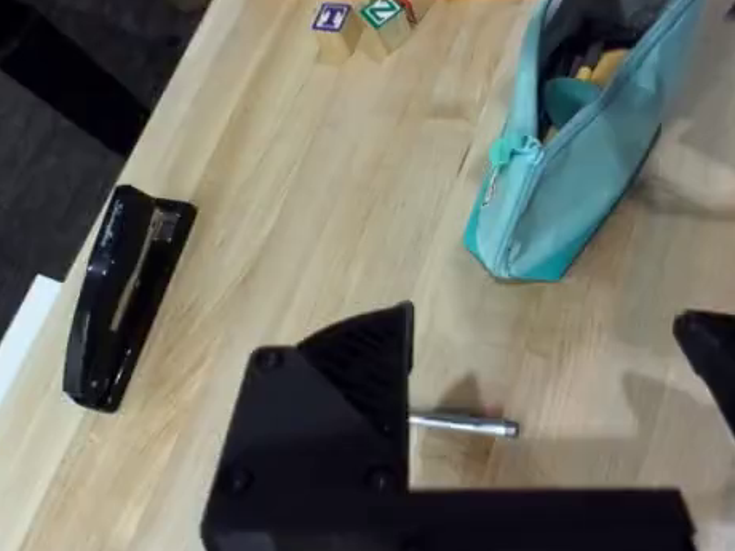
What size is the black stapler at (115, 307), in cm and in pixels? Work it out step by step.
Physical size ≈ 17.1 cm
Endpoints: (80, 405), (156, 198)
Size in pixels = sqrt((156 - 80)^2 + (405 - 198)^2) = 221 px
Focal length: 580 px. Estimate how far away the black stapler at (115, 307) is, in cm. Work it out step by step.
Depth = focal length * physical size / size in pixels = 580 * 17.1 / 221 = 44.9 cm
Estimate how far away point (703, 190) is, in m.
0.405
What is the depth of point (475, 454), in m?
0.386
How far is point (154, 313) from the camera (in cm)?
48.6
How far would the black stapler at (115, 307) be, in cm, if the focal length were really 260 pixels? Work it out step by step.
Depth = focal length * physical size / size in pixels = 260 * 17.1 / 221 = 20.1 cm
